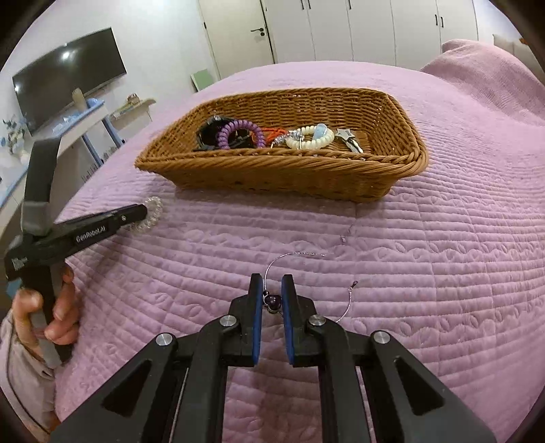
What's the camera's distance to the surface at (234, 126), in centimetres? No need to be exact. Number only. 20
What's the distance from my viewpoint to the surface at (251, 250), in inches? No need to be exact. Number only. 6
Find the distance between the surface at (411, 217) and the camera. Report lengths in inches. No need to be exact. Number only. 6
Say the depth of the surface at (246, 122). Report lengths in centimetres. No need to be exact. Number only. 21
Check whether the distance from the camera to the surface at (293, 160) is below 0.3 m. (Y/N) Y
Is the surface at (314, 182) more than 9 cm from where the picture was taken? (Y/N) Y
